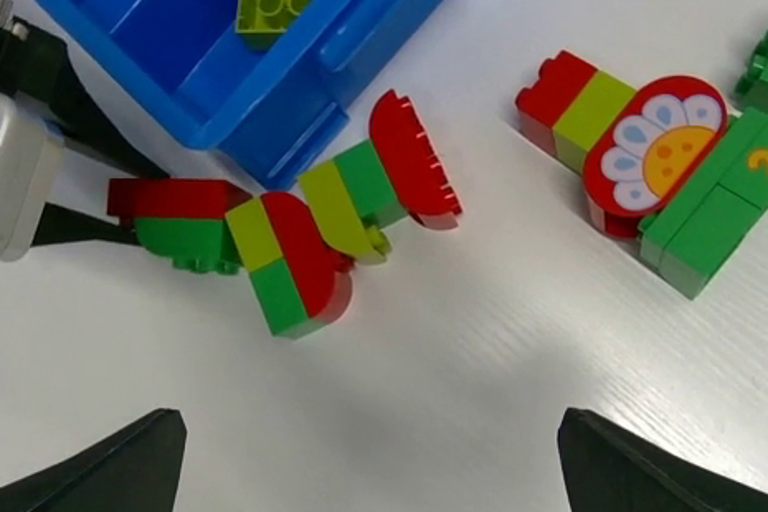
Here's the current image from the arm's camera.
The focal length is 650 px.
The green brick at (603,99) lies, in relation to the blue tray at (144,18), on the right side of it in the image.
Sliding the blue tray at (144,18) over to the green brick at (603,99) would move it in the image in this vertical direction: down.
